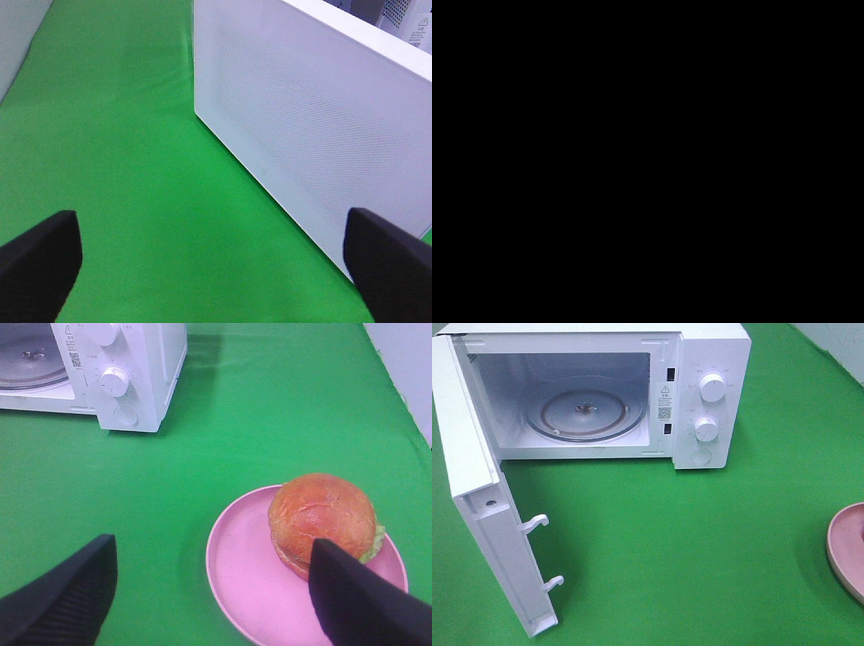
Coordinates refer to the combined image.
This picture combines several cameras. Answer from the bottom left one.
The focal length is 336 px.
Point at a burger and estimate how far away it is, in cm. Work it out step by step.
Location: (323, 518)
Opposite edges: (271, 538), (374, 507)
Apparent size = √((374 − 271)² + (538 − 507)²) = 108 px
Physical size ≈ 10.6 cm
Distance = focal length × physical size / apparent size = 336 × 10.6 / 108 = 33.0 cm
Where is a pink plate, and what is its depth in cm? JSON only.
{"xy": [243, 572], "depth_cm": 38.3}
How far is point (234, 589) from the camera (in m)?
0.368
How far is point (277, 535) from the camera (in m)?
0.345
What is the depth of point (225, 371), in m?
0.691
